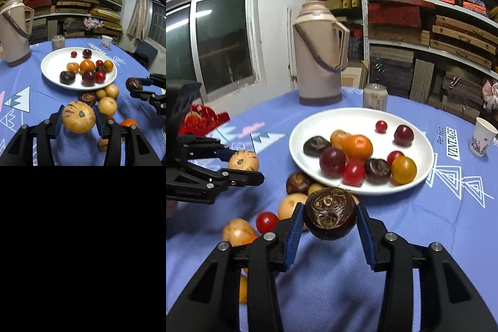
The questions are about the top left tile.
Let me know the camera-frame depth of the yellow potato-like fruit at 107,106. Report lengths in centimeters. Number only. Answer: 14.9
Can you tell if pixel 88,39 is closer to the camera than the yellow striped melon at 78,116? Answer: No
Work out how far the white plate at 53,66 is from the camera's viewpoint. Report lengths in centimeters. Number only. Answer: 26.1
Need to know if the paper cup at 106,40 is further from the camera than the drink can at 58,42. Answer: Yes
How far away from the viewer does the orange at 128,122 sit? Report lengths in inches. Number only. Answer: 4.8
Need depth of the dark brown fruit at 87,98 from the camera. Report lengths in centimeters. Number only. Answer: 17.2
